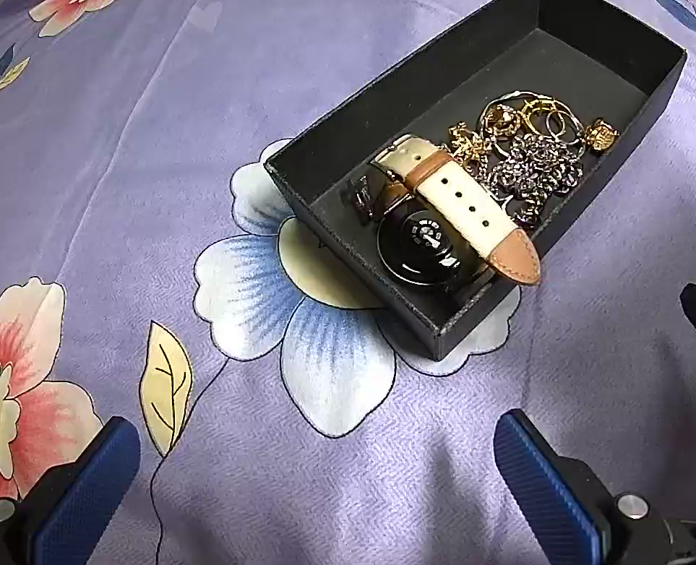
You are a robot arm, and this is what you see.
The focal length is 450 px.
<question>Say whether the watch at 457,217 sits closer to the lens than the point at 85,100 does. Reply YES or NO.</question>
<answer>YES</answer>
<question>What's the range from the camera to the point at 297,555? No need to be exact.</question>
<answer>14 centimeters</answer>
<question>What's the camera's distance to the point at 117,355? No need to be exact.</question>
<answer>18 centimeters</answer>
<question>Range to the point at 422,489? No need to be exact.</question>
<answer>14 centimeters</answer>
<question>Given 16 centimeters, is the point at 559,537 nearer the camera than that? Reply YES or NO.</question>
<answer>YES</answer>
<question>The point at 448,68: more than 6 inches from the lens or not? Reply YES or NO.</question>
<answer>YES</answer>
